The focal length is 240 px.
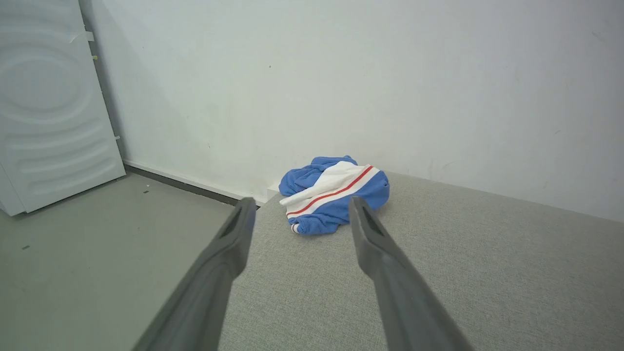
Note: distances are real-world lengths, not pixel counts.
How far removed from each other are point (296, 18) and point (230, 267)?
0.728 m

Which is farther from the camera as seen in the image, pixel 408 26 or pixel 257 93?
pixel 257 93

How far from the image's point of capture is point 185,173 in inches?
44.61

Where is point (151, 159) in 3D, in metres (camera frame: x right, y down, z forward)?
(-0.790, -0.052, 1.199)

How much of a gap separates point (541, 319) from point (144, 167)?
4.951 ft

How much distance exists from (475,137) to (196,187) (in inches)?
43.94

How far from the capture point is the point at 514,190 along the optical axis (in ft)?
1.954

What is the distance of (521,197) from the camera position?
0.594 meters

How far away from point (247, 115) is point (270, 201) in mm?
487

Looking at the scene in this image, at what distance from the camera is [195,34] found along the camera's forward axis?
2.624 ft

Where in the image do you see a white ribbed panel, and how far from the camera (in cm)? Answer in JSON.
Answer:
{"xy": [48, 98], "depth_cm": 90.1}

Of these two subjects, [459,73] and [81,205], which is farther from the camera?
[81,205]

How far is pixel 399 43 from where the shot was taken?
0.580 meters

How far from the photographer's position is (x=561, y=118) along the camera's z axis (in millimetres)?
502

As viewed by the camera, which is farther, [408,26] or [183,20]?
[183,20]

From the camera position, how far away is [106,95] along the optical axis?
3.743 feet

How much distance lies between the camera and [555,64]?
1.549 feet

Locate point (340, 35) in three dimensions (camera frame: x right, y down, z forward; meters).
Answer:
(0.077, -0.350, 0.627)
